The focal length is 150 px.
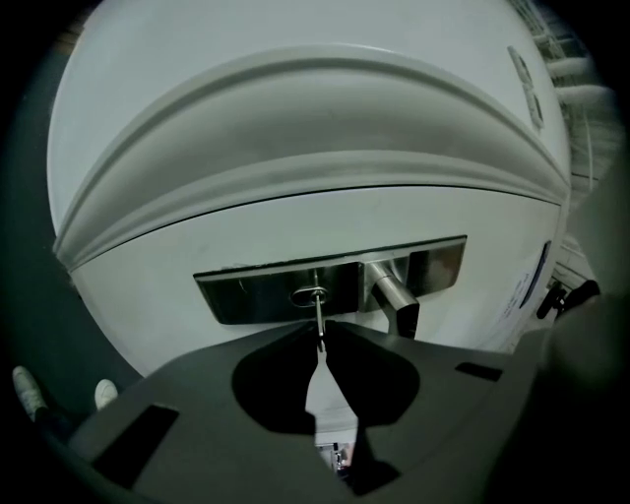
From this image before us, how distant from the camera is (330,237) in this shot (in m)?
0.132

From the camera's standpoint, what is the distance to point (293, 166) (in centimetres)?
10.9

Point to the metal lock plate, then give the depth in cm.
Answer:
[247, 294], 13.6 cm

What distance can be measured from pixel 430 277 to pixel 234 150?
0.226m

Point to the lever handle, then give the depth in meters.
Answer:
(395, 300), 0.112 meters

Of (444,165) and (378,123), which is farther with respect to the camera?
(444,165)

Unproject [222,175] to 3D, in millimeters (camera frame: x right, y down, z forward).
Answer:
(-81, -64, 107)

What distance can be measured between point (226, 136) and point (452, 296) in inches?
13.79

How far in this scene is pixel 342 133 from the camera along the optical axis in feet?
0.322

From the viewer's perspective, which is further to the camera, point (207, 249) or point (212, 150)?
point (207, 249)

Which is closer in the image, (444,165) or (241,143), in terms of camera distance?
(241,143)

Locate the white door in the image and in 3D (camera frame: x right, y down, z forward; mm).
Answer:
(412, 216), at (95, -35, 132)

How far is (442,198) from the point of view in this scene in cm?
12.8

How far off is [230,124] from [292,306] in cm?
16.8

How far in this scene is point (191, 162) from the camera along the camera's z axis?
9.4cm

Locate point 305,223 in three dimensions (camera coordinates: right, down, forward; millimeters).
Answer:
(-11, -23, 128)

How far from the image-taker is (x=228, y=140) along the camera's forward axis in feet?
0.295

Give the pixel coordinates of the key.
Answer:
(318,313)

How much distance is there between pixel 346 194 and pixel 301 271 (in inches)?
3.03

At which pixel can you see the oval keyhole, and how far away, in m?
(307, 294), 0.137 m

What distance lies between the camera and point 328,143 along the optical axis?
0.336 feet

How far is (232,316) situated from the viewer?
14.6 centimetres
